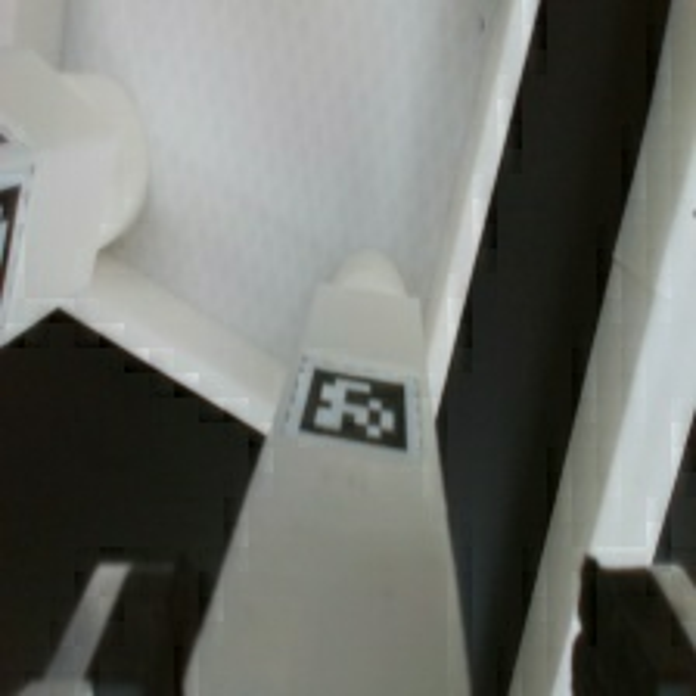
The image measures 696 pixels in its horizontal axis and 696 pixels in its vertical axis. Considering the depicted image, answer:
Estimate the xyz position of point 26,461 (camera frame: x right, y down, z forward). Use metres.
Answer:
(-0.137, 0.028, 0.207)

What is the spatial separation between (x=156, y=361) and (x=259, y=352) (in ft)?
0.12

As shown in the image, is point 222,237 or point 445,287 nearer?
point 445,287

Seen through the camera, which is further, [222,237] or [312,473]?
[222,237]

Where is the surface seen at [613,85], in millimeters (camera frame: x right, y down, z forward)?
(90, -50, 170)

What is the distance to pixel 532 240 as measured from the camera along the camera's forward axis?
0.593 feet

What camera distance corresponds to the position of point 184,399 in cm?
19.8

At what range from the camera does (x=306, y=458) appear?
0.275 ft

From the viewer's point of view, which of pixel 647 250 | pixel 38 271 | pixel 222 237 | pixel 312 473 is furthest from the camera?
pixel 222 237

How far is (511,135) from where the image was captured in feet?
0.57

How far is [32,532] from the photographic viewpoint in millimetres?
212

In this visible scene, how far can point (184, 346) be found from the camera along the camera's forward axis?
6.60 inches

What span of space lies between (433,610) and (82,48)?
17.5cm

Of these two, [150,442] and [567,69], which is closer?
[567,69]

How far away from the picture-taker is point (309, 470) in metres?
0.08

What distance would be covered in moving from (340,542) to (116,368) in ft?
0.52

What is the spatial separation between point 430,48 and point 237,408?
96 millimetres

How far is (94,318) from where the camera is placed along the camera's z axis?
0.17 m

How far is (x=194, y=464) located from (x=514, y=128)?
145mm

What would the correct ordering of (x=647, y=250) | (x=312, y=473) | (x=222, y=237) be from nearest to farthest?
(x=312, y=473)
(x=647, y=250)
(x=222, y=237)

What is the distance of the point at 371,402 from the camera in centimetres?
10.0

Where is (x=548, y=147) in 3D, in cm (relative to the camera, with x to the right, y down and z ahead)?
(6.9, -3.9, 17.5)

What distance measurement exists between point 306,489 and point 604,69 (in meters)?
0.15
